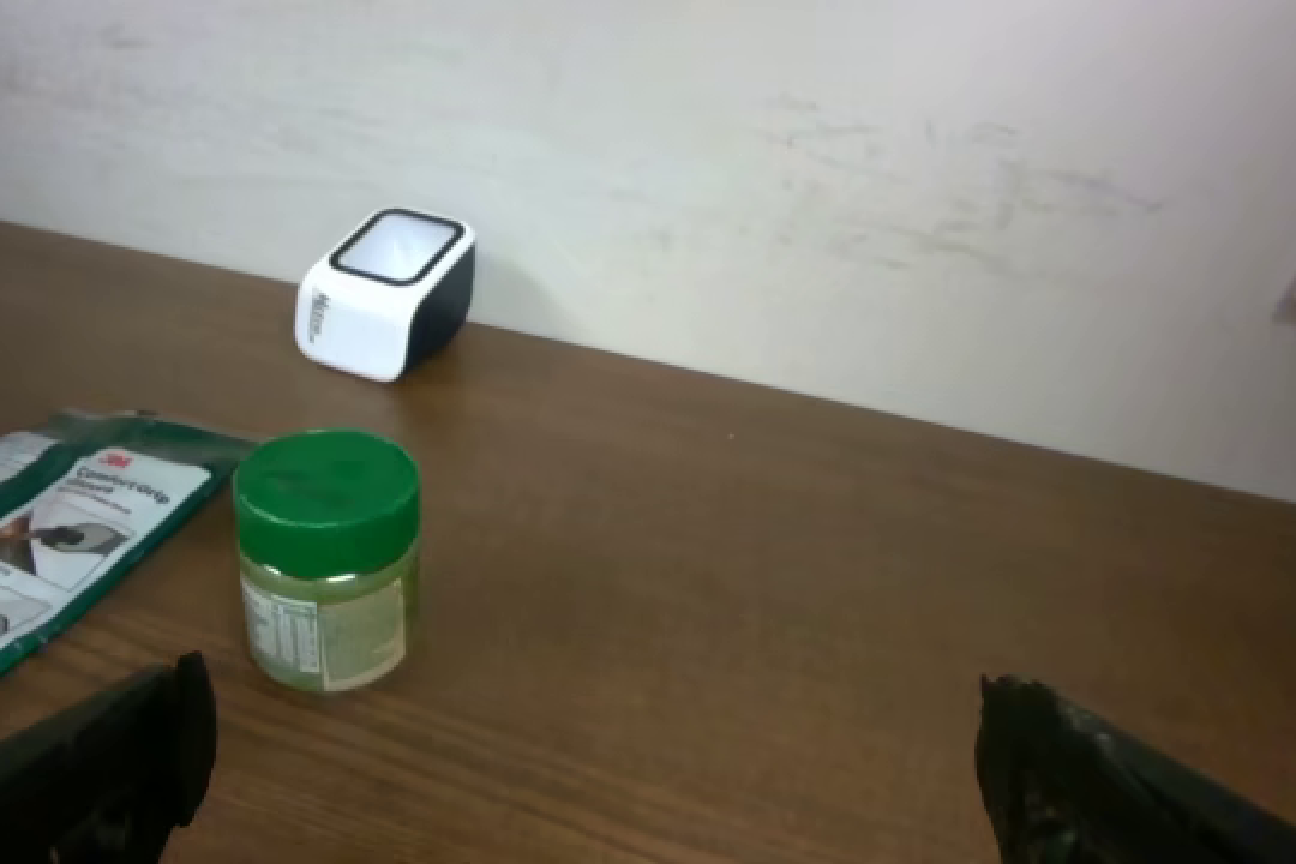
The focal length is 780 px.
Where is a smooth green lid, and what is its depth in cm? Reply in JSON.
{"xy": [327, 483], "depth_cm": 28.0}
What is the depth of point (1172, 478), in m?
0.569
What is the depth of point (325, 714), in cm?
29.4
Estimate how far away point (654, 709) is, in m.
0.318
